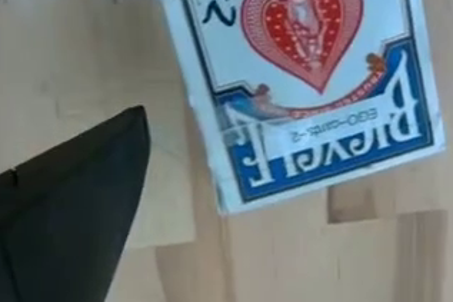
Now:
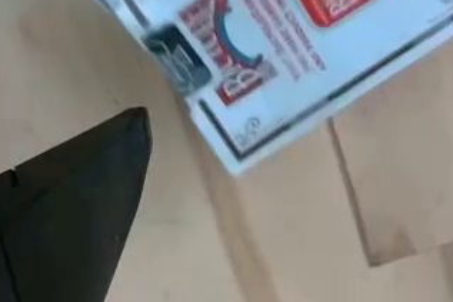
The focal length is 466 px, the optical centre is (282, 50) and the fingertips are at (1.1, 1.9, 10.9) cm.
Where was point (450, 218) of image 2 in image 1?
[417, 193]
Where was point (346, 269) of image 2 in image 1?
[303, 223]
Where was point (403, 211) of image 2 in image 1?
[375, 174]
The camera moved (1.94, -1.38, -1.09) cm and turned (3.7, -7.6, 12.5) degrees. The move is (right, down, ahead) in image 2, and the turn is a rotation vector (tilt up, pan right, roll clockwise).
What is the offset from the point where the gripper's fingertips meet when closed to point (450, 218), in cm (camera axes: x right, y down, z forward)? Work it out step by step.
In image 1: (417, 193)
Lens distortion: small
Corrected for the turn = (417, 193) rotated by (-3.7, 7.6, -12.5) degrees = (524, 193)
Shift in x = 524 - 450 = 74 px
Pixels from centre = 524 - 282 = 242 px
Depth = (focal length · move right - pixels from centre · move ahead) / shift = (466 · 1.94 - 242 · (-1.09)) / 74 = (904.04 - (-263.78)) / 74 = 1167.82 / 74 = 15.8 cm
Right of the camera = (x - centre x) · depth / focal length = (450 - 282) · 15.8 / 466 = 5.7 cm
Down from the camera = (y - centre y) · depth / focal length = (218 - 50) · 15.8 / 466 = 5.7 cm
From the fingertips = (right, down, depth) - fingertips = (5.7, 5.7, 15.8) - (1.1, 1.9, 10.9) = (4.6, 3.8, 4.9) cm
Between the fingers? no
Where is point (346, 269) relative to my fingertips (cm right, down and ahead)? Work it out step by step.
In image 1: (303, 223)
Lens distortion: small
Corrected for the turn = (303, 223) rotated by (-3.7, 7.6, -12.5) degrees = (409, 246)
Shift in x = 409 - 346 = 63 px
Pixels from centre = 409 - 282 = 127 px
Depth = (focal length · move right - pixels from centre · move ahead) / shift = (466 · 1.94 - 127 · (-1.09)) / 63 = (904.04 - (-138.43)) / 63 = 1042.47 / 63 = 16.5 cm
Right of the camera = (x - centre x) · depth / focal length = (346 - 282) · 16.5 / 466 = 2.3 cm
Down from the camera = (y - centre y) · depth / focal length = (269 - 50) · 16.5 / 466 = 7.8 cm
From the fingertips = (right, down, depth) - fingertips = (2.3, 7.8, 16.5) - (1.1, 1.9, 10.9) = (1.2, 5.9, 5.6) cm
Between the fingers? no
